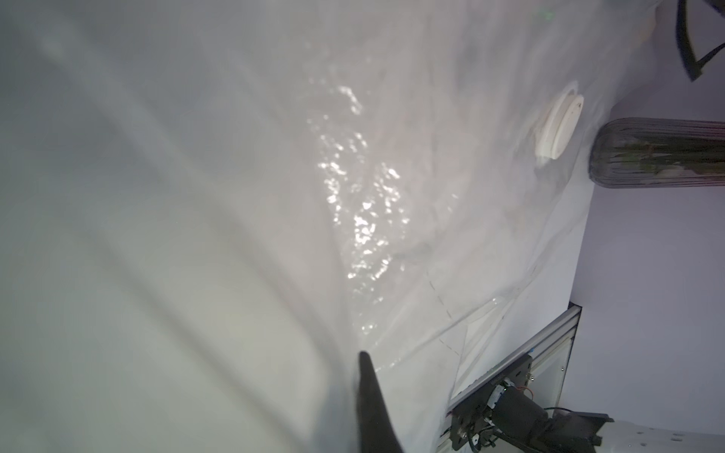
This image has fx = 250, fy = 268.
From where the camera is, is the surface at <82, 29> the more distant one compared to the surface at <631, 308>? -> no
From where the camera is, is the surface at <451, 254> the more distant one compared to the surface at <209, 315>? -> yes
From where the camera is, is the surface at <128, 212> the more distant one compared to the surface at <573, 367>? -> no
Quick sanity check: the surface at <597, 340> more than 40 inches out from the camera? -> no
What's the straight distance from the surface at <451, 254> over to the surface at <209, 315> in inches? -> 8.6
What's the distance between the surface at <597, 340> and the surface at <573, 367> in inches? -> 3.7
